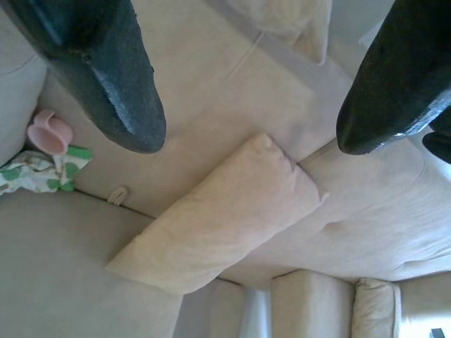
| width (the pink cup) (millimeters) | 94 |
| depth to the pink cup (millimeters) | 582 |
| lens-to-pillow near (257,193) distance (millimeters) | 625 |
